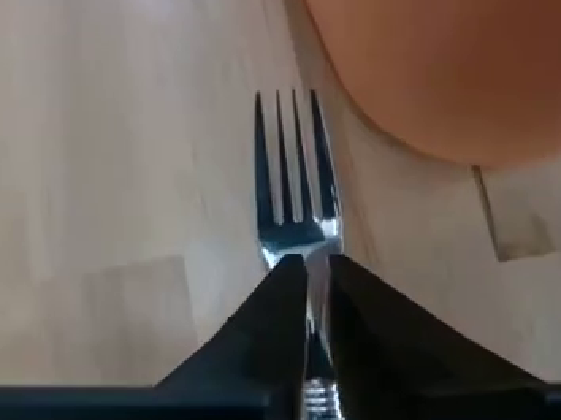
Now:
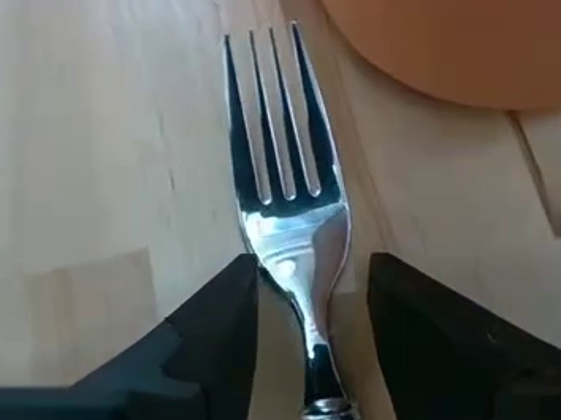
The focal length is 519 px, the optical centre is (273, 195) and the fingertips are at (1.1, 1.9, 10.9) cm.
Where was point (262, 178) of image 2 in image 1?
[277, 205]
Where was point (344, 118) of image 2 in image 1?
[345, 160]
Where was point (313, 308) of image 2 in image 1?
[311, 305]
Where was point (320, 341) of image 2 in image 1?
[314, 331]
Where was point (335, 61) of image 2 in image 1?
[337, 104]
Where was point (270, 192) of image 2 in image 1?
[283, 216]
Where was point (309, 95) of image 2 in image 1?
[320, 143]
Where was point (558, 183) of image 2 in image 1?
[504, 220]
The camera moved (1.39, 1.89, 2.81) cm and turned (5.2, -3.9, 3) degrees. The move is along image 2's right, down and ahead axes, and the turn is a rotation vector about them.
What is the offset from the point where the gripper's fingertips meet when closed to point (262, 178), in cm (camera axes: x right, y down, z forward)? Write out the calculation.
Same point in image 1: (277, 205)
Lens distortion: small
With the camera's turn undone = (277, 205) rotated by (-5.2, 3.9, -3) degrees = (314, 251)
Parallax in y = 251 - 178 = 73 px
Pixels from centre = 251 - 195 = 56 px
Depth = (focal length · move down - pixels from centre · move ahead) / parallax = (519 · 1.89 - 56 · 2.81) / 73 = (980.91 - 157.36) / 73 = 823.55 / 73 = 11.3 cm
Right of the camera = (x - centre x) · depth / focal length = (262 - 273) · 11.3 / 519 = -0.2 cm
Down from the camera = (y - centre y) · depth / focal length = (178 - 195) · 11.3 / 519 = -0.4 cm
Offset = (right, down, depth) - fingertips = (-0.2, -0.4, 11.3) - (1.1, 1.9, 10.9) = (-1.3, -2.3, 0.4) cm
Between the fingers? no
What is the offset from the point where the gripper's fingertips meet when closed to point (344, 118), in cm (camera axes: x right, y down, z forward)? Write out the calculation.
Same point in image 1: (345, 160)
Lens distortion: small
With the camera's turn undone = (345, 160) rotated by (-5.2, 3.9, -3) degrees = (380, 202)
Parallax in y = 202 - 118 = 84 px
Pixels from centre = 202 - 195 = 7 px
Depth = (focal length · move down - pixels from centre · move ahead) / parallax = (519 · 1.89 - 7 · 2.81) / 84 = (980.91 - 19.67) / 84 = 961.24 / 84 = 11.4 cm
Right of the camera = (x - centre x) · depth / focal length = (344 - 273) · 11.4 / 519 = 1.6 cm
Down from the camera = (y - centre y) · depth / focal length = (118 - 195) · 11.4 / 519 = -1.7 cm
Offset = (right, down, depth) - fingertips = (1.6, -1.7, 11.4) - (1.1, 1.9, 10.9) = (0.5, -3.6, 0.5) cm
Between the fingers? no
